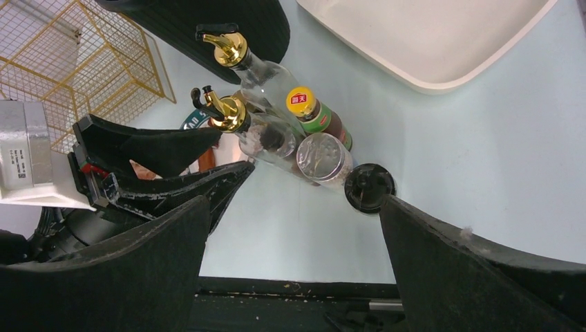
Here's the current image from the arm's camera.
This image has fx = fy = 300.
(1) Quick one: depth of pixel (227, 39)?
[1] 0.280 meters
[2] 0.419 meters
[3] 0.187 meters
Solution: [1] 0.280 meters
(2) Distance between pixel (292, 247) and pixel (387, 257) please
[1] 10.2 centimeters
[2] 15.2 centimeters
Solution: [2] 15.2 centimeters
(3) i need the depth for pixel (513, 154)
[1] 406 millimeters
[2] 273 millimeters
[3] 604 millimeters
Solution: [1] 406 millimeters
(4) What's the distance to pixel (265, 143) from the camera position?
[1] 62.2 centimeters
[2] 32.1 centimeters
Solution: [2] 32.1 centimeters
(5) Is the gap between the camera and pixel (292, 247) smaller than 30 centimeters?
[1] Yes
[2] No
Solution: [2] No
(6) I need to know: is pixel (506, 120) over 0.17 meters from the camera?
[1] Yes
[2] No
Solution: [1] Yes
